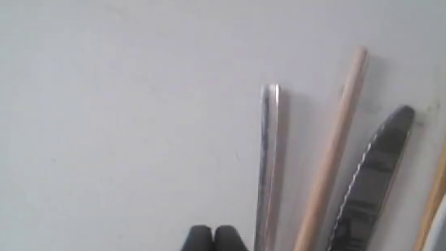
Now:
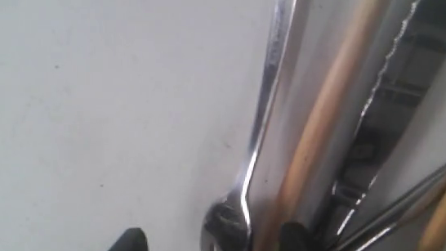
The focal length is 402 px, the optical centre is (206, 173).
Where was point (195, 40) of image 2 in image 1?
[205, 216]
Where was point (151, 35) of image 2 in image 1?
[176, 214]
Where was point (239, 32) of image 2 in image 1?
[234, 211]
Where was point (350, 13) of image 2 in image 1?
[305, 199]
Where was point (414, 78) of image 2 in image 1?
[355, 240]
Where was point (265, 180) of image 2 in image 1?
out of view
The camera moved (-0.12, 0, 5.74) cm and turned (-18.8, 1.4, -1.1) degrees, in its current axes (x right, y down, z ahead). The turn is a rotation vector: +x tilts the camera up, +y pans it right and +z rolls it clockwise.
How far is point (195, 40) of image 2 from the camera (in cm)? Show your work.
Match in image 1: (205, 216)
Lens distortion: small
With the camera's turn undone = (205, 216) rotated by (18.8, -1.4, 1.1) degrees = (195, 82)
Disparity in y = 82 - 40 = 42 px
Pixels from centre = 82 - 173 = -91 px
Depth = (focal length * move down - pixels from centre * move ahead) / disparity = (402 * 0 - (-91) * 5.74) / 42 = (0 - (-522.34)) / 42 = 522.34 / 42 = 12.4 cm
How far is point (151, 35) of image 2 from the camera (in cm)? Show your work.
Match in image 1: (176, 214)
Lens distortion: small
With the camera's turn undone = (176, 214) rotated by (18.8, -1.4, 1.1) degrees = (166, 80)
Disparity in y = 80 - 35 = 45 px
Pixels from centre = 80 - 173 = -93 px
Depth = (focal length * move down - pixels from centre * move ahead) / disparity = (402 * 0 - (-93) * 5.74) / 45 = (0 - (-533.82)) / 45 = 533.82 / 45 = 11.9 cm
